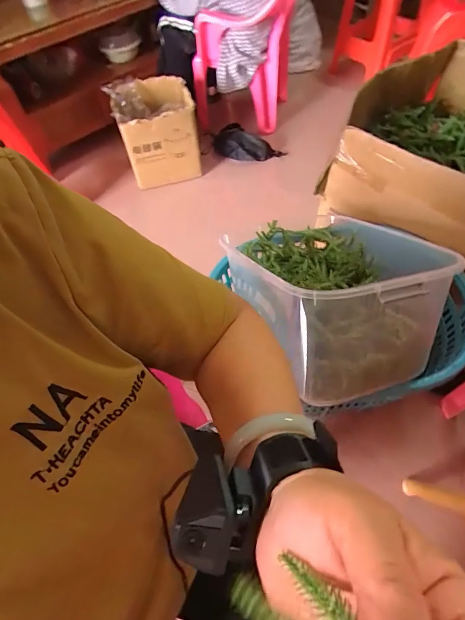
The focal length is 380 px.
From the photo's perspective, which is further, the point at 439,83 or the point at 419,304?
the point at 439,83

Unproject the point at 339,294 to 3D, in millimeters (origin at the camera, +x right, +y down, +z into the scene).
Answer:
(163, -23, 572)

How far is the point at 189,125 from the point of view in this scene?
57.05 inches

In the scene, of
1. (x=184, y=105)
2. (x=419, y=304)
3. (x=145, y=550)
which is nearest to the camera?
(x=145, y=550)

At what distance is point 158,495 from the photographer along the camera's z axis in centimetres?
31.4

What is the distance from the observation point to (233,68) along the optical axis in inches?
60.69

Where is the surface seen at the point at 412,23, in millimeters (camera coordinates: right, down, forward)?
(833, -1320, 1731)

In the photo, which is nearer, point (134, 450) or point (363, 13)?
point (134, 450)

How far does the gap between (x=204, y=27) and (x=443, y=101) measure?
3.084ft

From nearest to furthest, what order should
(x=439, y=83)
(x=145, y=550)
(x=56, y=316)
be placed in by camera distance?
(x=56, y=316)
(x=145, y=550)
(x=439, y=83)

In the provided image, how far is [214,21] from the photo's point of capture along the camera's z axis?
4.705 ft

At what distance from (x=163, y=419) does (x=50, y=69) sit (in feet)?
6.041

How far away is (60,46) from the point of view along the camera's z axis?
1516mm

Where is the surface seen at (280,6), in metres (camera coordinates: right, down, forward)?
(0.188, -1.178, 1.456)

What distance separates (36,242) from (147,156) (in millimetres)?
1433

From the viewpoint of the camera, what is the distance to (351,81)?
2081mm

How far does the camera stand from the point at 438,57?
1.120m

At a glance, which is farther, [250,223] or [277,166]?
[250,223]

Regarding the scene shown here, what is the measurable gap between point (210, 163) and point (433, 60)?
3.008 feet

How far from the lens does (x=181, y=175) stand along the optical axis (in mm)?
1564

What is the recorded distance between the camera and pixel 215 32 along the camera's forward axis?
4.792 feet

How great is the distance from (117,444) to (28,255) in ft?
0.455

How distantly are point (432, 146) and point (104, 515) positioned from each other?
46.39 inches
